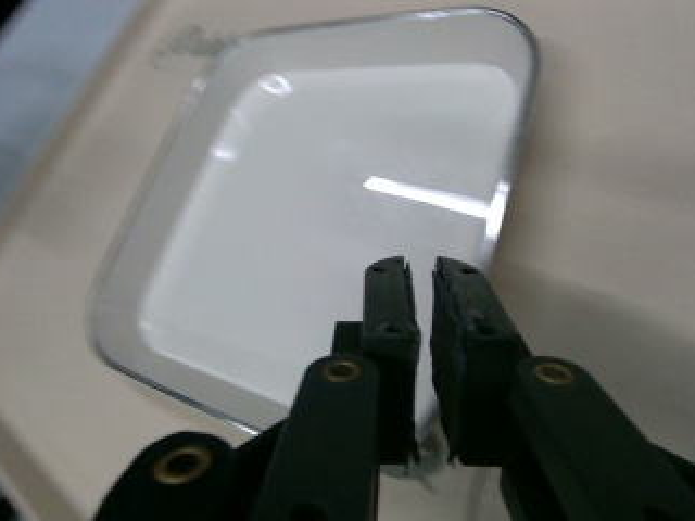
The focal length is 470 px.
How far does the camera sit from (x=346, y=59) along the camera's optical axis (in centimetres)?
19.2

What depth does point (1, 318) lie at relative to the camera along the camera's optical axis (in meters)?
0.232

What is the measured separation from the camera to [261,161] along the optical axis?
19.5 cm

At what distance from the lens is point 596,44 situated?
0.484 feet

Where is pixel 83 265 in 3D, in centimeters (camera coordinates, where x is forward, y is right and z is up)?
(22.0, -12.0, -0.2)

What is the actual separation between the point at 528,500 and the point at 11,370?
0.231 metres

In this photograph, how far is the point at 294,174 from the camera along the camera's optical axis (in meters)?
0.184

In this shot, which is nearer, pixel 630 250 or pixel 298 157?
pixel 630 250

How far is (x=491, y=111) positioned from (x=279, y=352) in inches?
4.22

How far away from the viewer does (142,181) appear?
0.222 metres

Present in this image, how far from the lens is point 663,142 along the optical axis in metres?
0.127

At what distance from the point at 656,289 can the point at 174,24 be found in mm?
268

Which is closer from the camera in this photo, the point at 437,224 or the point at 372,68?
the point at 437,224

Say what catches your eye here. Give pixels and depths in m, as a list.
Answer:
- dish (326, 218): 0.170 m

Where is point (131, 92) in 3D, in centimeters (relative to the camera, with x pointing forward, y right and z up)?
(25.9, -11.6, 9.1)

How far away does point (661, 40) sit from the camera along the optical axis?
0.138 meters

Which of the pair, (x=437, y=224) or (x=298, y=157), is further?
(x=298, y=157)

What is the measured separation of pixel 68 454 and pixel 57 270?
0.288 feet
